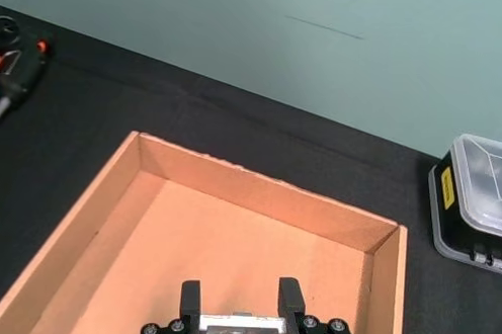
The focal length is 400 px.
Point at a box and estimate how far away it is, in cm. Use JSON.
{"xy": [481, 185], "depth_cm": 28.0}
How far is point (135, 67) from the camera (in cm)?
40.8
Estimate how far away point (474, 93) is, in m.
0.58
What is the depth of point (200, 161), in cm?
28.8
